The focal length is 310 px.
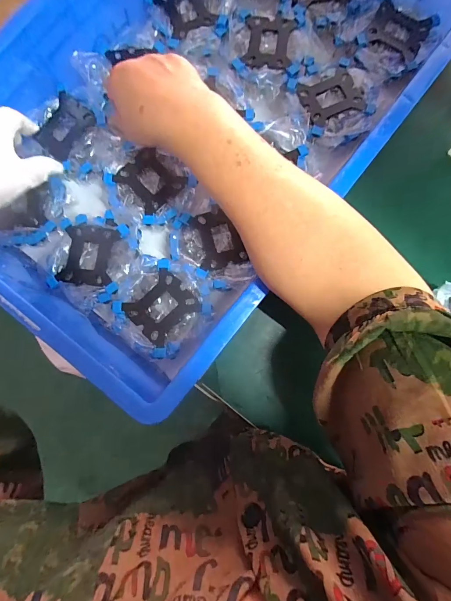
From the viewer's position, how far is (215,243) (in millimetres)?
379

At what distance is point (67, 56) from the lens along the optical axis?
394 millimetres

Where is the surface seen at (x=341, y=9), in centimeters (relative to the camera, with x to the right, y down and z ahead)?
(15.6, -39.2, 41.5)

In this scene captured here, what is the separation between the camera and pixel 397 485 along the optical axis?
180 mm

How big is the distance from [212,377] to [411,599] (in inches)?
9.29

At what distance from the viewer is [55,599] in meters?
0.178

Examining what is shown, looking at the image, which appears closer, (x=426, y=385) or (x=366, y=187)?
(x=426, y=385)

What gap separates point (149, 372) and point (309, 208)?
0.805 feet

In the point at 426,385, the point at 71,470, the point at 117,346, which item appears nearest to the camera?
the point at 426,385

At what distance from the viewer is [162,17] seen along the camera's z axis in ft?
1.378

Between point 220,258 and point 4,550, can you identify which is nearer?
point 4,550

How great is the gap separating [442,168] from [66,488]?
1.425 meters

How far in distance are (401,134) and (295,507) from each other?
454 millimetres

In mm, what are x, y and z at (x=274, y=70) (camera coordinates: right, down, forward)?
(65, -303, 407)

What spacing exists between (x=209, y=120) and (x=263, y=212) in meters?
0.086

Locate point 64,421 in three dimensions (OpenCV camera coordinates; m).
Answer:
(-0.611, 0.461, 1.172)

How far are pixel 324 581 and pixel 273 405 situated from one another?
19.0 cm

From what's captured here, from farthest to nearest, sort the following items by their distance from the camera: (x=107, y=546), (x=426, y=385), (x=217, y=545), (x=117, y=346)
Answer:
(x=117, y=346) > (x=217, y=545) > (x=107, y=546) > (x=426, y=385)

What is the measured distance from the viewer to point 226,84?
405 millimetres

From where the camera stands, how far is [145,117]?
26.7cm

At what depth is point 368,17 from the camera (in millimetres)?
410

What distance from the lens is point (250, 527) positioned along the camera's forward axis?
0.241m

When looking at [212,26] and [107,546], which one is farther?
[212,26]
